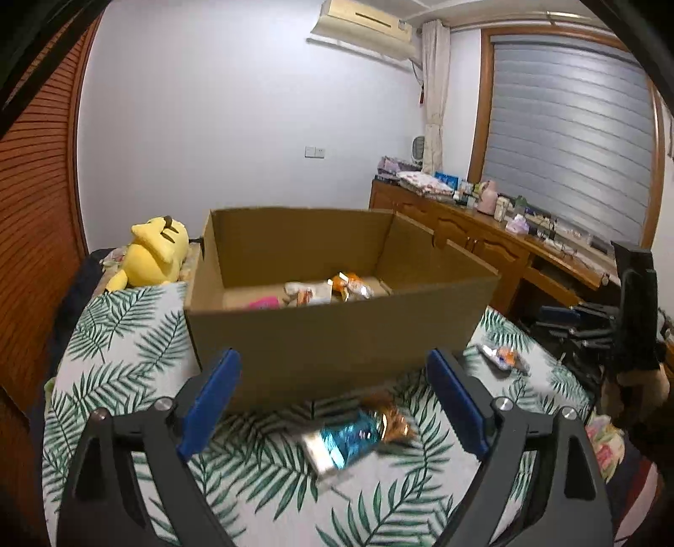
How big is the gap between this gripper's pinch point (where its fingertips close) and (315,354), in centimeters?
6.6

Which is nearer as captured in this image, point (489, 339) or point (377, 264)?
point (489, 339)

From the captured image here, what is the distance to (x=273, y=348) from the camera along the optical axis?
172 mm

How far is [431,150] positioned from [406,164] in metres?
0.258

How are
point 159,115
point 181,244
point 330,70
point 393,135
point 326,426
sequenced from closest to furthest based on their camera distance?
point 326,426 → point 181,244 → point 159,115 → point 330,70 → point 393,135

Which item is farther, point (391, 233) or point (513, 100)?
point (513, 100)

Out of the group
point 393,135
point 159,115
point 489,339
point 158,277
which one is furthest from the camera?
point 393,135

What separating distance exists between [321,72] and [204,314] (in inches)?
86.51

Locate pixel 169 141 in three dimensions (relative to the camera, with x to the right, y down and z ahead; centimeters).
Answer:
(-117.4, -98.4, 136.9)

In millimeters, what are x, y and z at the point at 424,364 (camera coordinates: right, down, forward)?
(105, 99, 280)

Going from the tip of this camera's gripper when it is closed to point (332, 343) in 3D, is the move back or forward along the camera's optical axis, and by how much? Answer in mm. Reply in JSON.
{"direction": "forward", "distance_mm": 60}

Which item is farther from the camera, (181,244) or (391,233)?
(181,244)

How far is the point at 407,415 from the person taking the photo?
0.225 metres

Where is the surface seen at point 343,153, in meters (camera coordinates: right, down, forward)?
(0.070, -1.080, 2.026)

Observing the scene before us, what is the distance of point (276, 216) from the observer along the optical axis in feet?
1.186

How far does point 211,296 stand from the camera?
0.772 ft

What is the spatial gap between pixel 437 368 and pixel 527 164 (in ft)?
6.550

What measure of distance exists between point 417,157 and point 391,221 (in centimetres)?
217.6

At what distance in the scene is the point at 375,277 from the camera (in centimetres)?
47.6

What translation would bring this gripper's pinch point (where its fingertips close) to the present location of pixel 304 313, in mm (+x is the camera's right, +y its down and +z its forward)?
(-19, -13, 34)

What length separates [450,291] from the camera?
8.50 inches

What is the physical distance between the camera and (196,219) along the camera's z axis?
1765 millimetres

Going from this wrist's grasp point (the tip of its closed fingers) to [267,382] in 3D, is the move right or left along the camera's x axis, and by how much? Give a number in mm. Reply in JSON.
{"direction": "left", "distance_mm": 54}

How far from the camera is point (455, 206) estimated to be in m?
1.613

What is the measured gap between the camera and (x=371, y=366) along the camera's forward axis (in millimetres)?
232

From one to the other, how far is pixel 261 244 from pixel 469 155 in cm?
201.9

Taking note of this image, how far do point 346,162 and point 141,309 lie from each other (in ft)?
6.934
